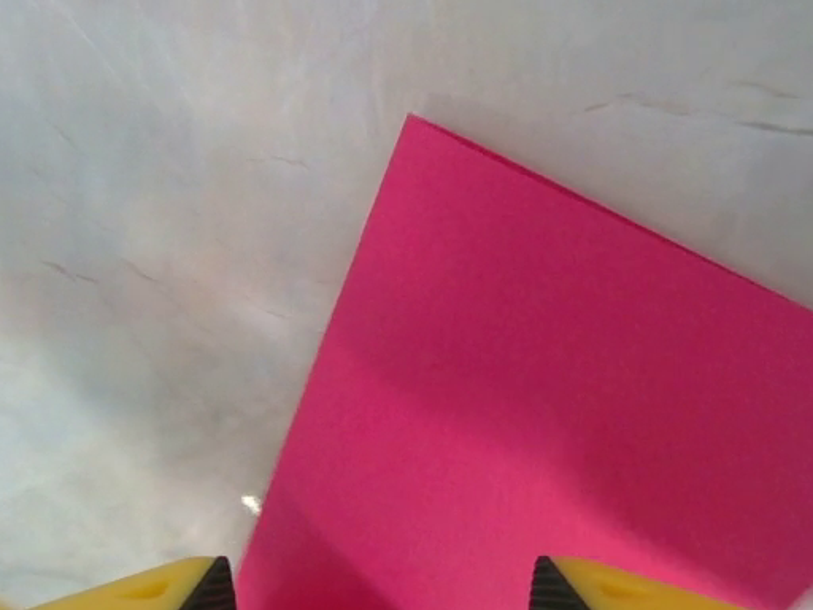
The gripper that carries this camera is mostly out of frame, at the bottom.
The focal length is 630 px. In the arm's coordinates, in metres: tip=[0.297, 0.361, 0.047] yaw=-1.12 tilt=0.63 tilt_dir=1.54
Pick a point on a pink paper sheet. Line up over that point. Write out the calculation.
Pink paper sheet: at (542, 380)
Where the gripper would land: (483, 504)
Error right in the picture ≈ 0.011 m
Error up in the picture ≈ 0.027 m
Picture right, in the arm's axes = (cos(yaw), sin(yaw)) = (cos(-1.12), sin(-1.12)) = (0.436, -0.900)
Picture up, in the arm's axes = (-sin(yaw), cos(yaw)) = (0.900, 0.436)
Move = error right × picture right + error up × picture up = 0.011 × (0.436, -0.900) + 0.027 × (0.900, 0.436) = (0.029, 0.002) m
Target = tip + move = (0.297, 0.361) + (0.029, 0.002) = (0.326, 0.363) m
Distance to move = √(0.029² + 0.002²) = 0.029 m
Lined up before moving (within 0.02 m)? 0.029 ≥ 0.02, so no
